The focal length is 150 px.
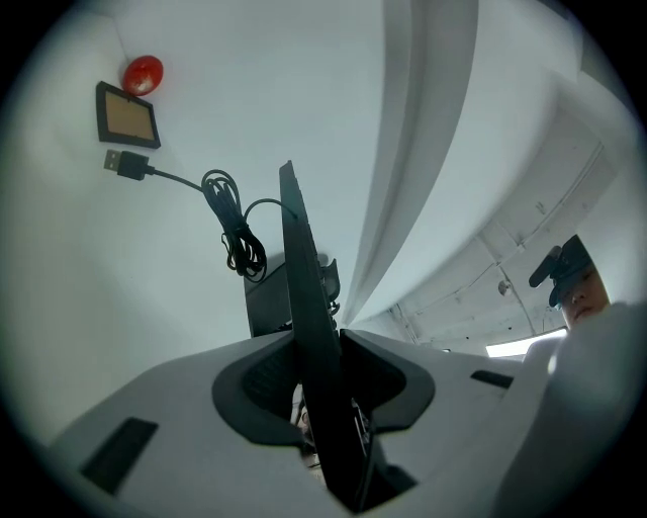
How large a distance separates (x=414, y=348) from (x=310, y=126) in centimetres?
42.8

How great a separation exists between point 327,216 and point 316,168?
17.5 centimetres

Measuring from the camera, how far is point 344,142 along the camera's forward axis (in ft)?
1.10

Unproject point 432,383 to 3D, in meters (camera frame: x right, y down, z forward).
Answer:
(0.042, 0.050, 0.042)

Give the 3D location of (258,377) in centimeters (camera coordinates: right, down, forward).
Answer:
(-3.3, 6.0, 6.1)

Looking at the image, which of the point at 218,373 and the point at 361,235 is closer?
the point at 218,373

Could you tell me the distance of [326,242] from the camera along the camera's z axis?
62.7 cm

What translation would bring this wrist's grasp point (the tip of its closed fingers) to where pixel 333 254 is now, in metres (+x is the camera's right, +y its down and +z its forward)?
(0.032, -0.065, 0.593)

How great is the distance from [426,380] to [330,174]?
18.12 inches

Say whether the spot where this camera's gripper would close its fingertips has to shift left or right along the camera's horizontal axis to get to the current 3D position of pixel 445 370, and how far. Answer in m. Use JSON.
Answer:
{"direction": "right", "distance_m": 0.044}

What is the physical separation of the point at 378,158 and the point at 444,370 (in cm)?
47.5

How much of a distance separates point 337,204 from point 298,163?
0.19 metres

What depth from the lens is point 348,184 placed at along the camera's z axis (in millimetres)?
440

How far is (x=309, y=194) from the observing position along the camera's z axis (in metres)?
0.44

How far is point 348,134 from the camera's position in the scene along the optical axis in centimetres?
31.9

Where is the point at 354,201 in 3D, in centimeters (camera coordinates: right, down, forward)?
(10.1, -18.7, 49.6)

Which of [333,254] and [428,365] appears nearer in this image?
[428,365]

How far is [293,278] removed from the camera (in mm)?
110

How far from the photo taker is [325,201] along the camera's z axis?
478mm

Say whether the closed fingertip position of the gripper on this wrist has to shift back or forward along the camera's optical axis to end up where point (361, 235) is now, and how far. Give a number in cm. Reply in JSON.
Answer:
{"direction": "forward", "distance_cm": 52.5}

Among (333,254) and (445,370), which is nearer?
(445,370)

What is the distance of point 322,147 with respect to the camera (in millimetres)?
339

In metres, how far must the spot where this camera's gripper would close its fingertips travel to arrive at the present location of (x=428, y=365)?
0.07

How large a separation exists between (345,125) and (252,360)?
0.45 m

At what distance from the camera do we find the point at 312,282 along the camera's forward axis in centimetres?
10.6
